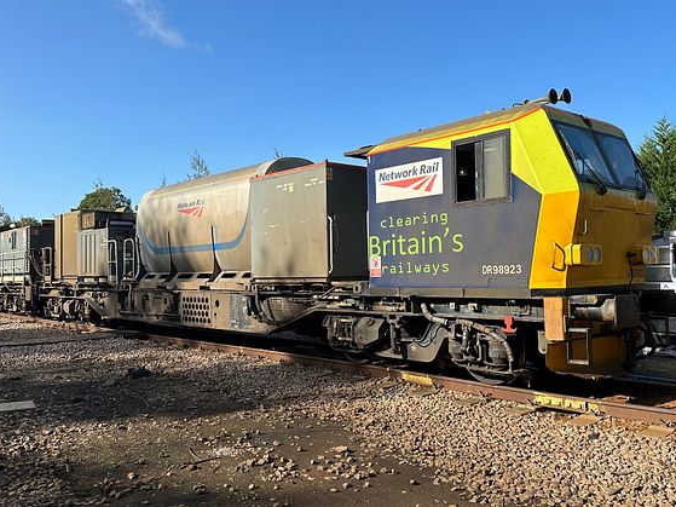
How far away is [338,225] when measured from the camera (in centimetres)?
944

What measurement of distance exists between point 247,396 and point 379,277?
2433 mm

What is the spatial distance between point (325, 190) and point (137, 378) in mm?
3995

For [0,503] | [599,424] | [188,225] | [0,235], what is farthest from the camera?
[0,235]

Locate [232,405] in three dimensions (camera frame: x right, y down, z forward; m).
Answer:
(-1.27, 1.84, 7.36)

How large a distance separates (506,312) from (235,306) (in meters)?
5.87

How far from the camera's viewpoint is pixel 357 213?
9.74 m

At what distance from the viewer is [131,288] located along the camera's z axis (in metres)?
14.8

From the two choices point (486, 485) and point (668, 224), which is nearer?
point (486, 485)

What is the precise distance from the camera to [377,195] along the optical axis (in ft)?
28.3

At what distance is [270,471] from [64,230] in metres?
15.6

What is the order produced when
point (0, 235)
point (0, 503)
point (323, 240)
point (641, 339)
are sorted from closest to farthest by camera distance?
point (0, 503)
point (641, 339)
point (323, 240)
point (0, 235)

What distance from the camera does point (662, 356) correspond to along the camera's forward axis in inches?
431

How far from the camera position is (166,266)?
1425cm

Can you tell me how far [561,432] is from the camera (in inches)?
235

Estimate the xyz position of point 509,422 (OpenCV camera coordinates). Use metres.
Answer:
(1.80, 1.77, 6.37)

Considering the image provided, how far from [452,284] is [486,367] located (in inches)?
45.6

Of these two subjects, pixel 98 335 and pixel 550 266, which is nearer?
pixel 550 266

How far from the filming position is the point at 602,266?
6.98 m

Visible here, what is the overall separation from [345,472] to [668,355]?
27.4 feet

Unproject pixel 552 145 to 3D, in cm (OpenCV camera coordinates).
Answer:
(237, -119, 674)

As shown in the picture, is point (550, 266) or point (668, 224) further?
point (668, 224)

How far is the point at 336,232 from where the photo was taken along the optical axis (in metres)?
9.41
